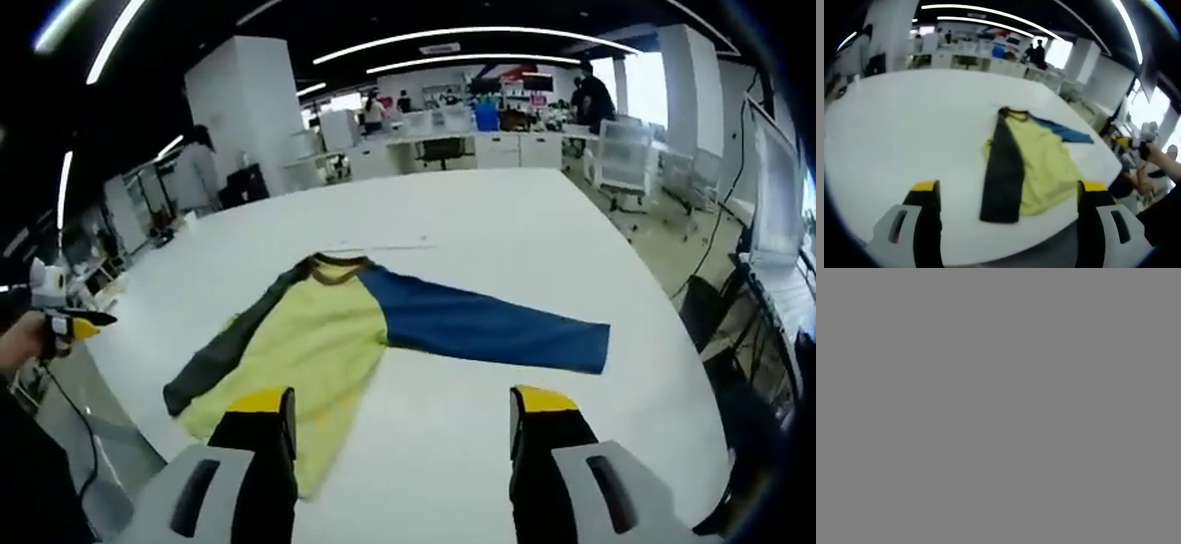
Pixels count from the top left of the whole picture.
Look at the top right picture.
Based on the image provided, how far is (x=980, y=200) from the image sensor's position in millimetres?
251

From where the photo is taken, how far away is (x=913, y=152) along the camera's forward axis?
0.920ft

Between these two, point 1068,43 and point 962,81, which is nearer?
point 962,81

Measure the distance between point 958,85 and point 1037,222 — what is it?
0.76 metres

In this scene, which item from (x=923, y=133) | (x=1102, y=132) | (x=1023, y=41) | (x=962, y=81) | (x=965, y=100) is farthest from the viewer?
(x=1023, y=41)

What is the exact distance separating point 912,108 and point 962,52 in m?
2.09

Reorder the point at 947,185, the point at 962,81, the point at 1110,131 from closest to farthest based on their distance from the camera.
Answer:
the point at 947,185 → the point at 962,81 → the point at 1110,131

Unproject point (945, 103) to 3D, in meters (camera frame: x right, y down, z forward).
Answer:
(-0.258, -0.134, 0.492)

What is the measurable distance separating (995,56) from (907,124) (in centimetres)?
239.7

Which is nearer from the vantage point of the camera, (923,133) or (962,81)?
(923,133)

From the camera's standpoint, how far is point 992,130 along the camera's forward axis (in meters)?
0.45

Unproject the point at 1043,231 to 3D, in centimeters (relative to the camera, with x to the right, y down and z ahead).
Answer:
(9.4, 23.9, 21.2)

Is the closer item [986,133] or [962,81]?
[986,133]

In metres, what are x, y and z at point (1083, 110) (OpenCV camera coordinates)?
(3.072, -0.899, 3.808)

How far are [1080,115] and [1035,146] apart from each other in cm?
362.9

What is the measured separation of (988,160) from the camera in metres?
0.33

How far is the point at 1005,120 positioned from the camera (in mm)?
475

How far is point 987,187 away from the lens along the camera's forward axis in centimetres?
27.1

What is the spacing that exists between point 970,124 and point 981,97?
23.2 centimetres

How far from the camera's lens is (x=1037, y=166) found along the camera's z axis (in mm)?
349

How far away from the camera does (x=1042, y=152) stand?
1.326 feet

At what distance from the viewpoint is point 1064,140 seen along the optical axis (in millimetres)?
508

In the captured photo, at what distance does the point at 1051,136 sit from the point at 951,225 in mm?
473
